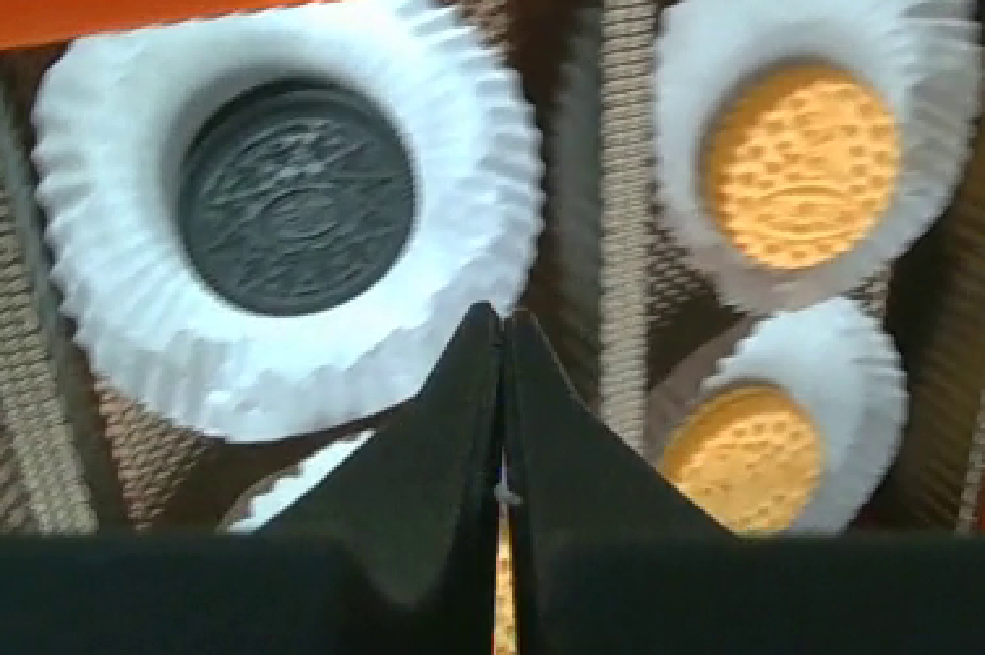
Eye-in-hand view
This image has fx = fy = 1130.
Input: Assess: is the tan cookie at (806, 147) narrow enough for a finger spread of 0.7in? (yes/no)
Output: no
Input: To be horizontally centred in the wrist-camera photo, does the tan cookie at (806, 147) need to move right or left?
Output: left
